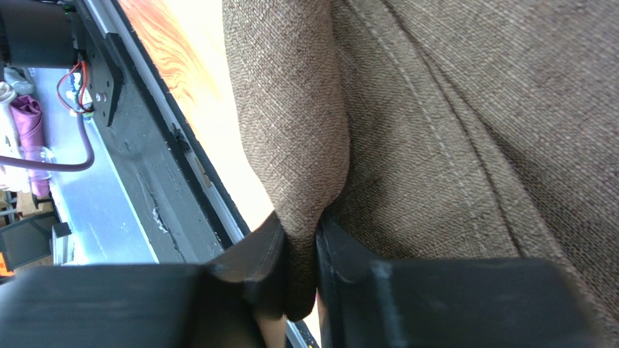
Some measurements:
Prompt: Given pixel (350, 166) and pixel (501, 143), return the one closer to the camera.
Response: pixel (501, 143)

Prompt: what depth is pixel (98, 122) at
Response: about 35.8 cm

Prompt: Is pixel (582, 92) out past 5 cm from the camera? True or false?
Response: true

